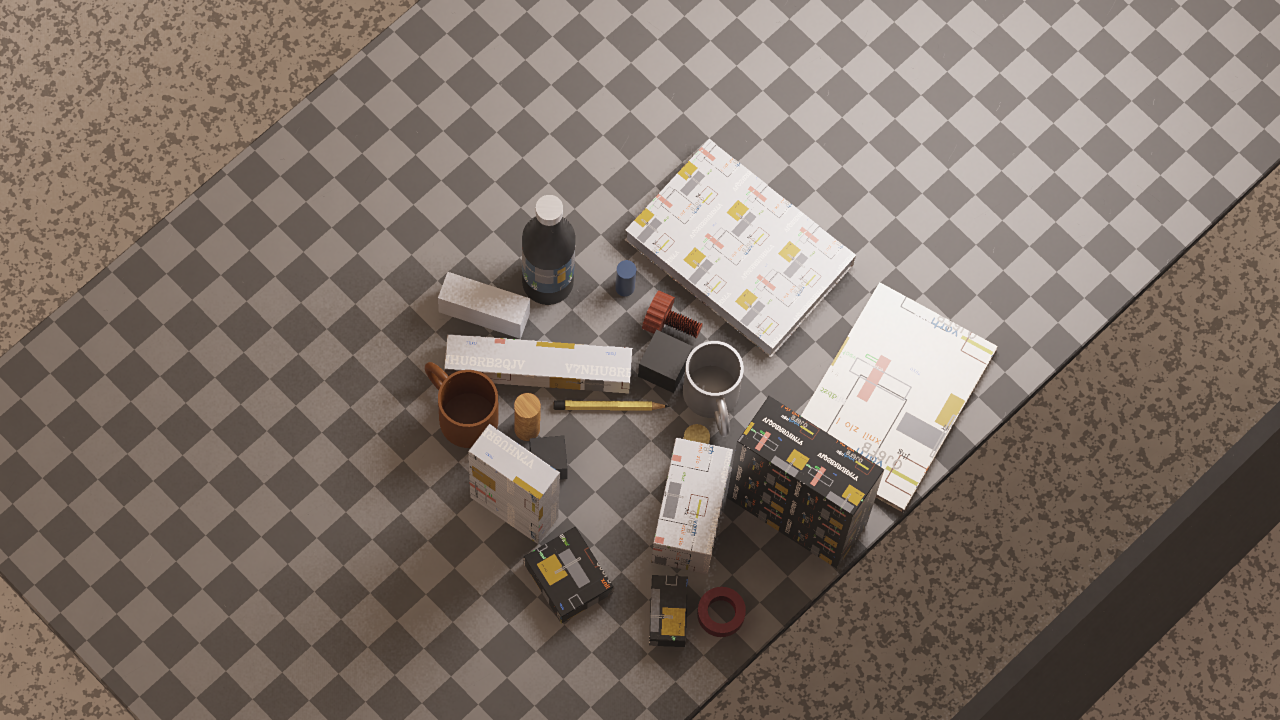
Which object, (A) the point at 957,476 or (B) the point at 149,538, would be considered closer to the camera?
(B) the point at 149,538

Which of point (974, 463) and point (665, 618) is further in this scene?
point (974, 463)

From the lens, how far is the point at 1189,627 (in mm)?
4742

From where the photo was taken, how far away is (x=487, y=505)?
158.79 inches

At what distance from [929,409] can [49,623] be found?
1023 millimetres

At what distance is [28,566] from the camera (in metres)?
4.010

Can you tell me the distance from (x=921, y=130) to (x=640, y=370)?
0.456 m

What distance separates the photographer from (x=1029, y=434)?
482.3cm

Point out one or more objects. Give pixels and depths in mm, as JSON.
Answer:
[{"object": "box", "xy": [541, 363], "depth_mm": 4067}]

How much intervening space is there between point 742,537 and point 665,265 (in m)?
0.333

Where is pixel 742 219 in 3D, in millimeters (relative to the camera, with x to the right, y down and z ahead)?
(119, -163, 4139)

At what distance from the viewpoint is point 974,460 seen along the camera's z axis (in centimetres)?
480.9

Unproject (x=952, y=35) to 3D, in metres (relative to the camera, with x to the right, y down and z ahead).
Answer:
(0.372, -0.387, 4.259)

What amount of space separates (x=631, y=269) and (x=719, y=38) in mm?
339

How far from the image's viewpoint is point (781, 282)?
13.499ft

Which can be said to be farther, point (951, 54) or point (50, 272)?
point (50, 272)

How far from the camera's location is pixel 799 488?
12.701 ft

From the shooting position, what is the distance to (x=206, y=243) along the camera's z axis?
13.592 feet
